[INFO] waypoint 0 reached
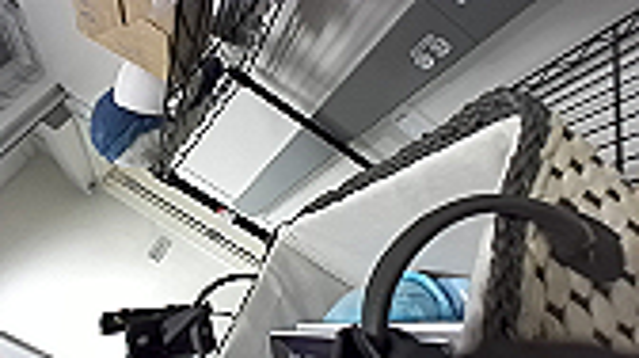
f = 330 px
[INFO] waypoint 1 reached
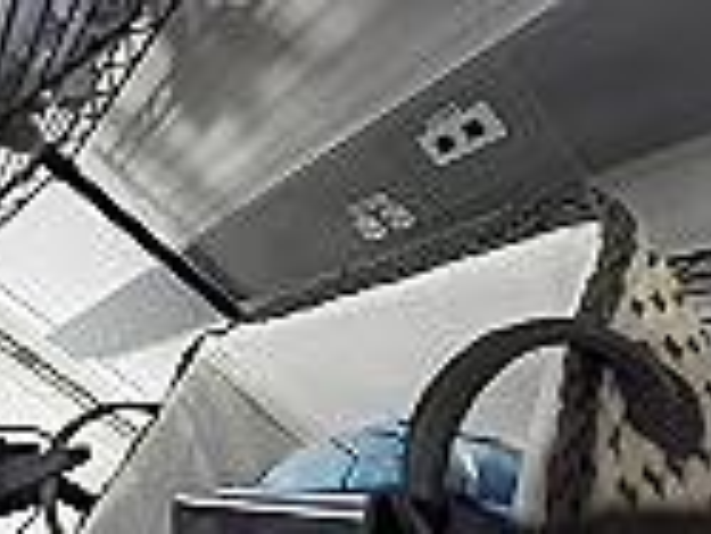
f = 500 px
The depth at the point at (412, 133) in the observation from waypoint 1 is 1.4 ft.
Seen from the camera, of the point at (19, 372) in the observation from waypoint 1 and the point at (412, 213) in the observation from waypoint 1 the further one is the point at (19, 372) in the observation from waypoint 1.
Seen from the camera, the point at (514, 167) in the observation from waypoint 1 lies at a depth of 1.3 ft.
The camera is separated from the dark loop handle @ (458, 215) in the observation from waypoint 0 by 0.5 ft.
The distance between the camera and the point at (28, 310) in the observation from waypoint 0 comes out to 7.6 ft.
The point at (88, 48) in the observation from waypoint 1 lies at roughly 1.3 ft from the camera.
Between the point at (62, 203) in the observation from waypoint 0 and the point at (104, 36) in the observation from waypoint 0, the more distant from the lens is the point at (62, 203) in the observation from waypoint 0.
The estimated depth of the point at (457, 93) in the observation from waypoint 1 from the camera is 1.2 ft.
